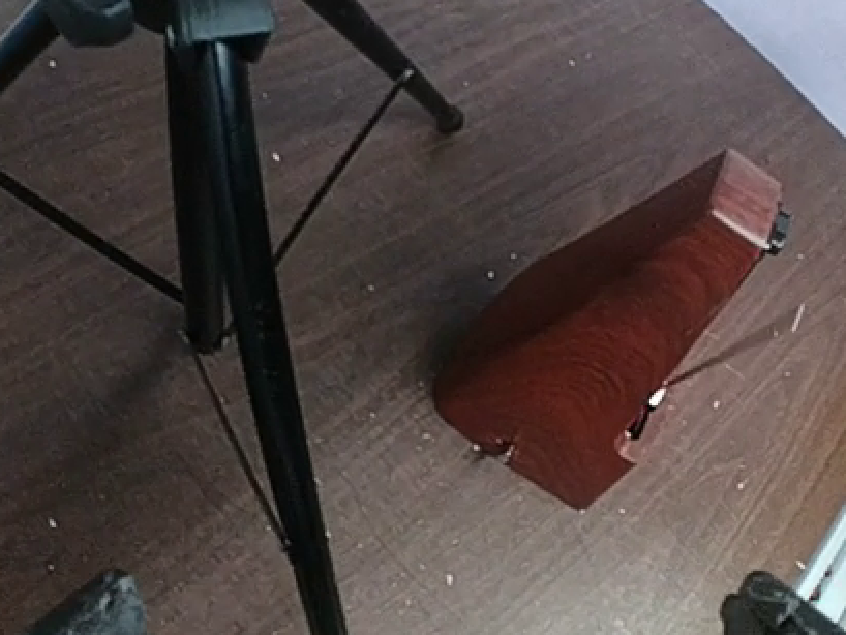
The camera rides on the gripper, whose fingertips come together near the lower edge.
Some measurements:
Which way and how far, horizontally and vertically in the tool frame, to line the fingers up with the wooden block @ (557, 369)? Right by 5.2 cm, down by 7.6 cm.
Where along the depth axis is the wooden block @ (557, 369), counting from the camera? 29.2 cm.
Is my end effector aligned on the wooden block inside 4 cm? No.
